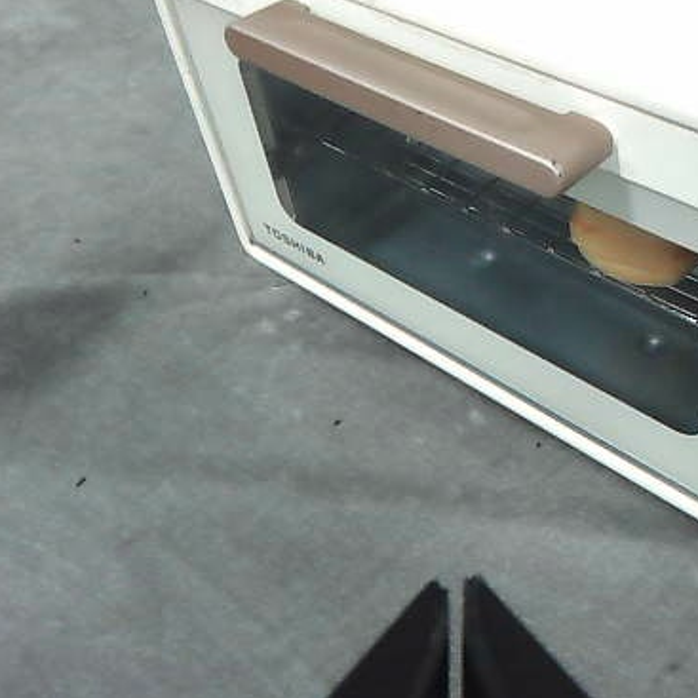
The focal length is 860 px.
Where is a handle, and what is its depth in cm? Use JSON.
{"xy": [535, 147], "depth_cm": 23.1}
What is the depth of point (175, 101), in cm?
58.4
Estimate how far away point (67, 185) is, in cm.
53.6
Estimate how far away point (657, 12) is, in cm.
24.6
